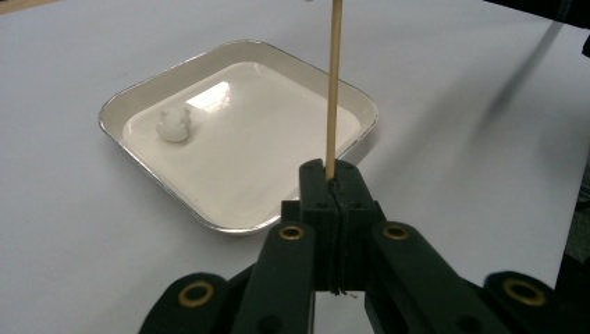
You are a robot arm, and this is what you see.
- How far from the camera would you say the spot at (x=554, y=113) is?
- approximately 25.6cm
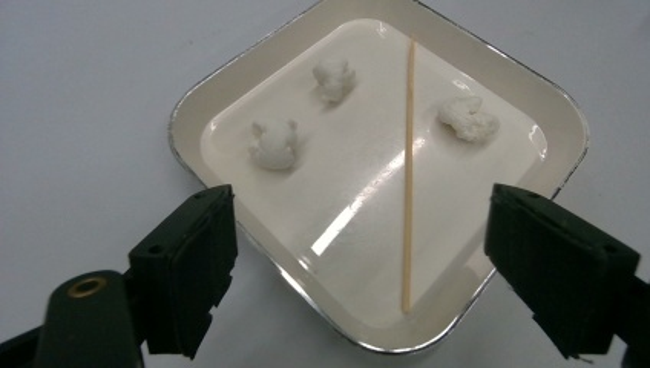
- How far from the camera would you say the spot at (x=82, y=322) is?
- approximately 5.2cm
